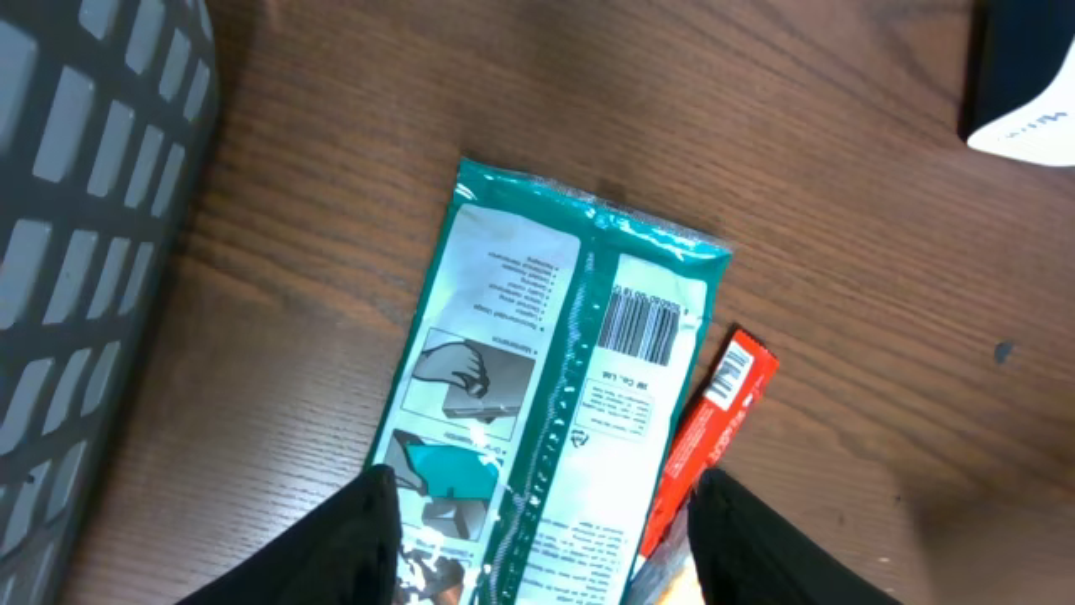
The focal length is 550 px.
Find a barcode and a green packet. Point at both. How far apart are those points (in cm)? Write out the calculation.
Barcode: at (640, 328), depth: about 26.0 cm
Green packet: at (568, 293), depth: about 25.6 cm
Difference in the image plane: about 3.8 cm
Depth difference = 26.0 - 25.6 = 0.4 cm
Straight-line distance = sqrt(difference in the image plane^2 + depth difference^2) = sqrt(3.8^2 + 0.4^2) = 3.8 cm
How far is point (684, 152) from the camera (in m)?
0.287
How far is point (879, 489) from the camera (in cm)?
31.0
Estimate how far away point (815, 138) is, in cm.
30.2
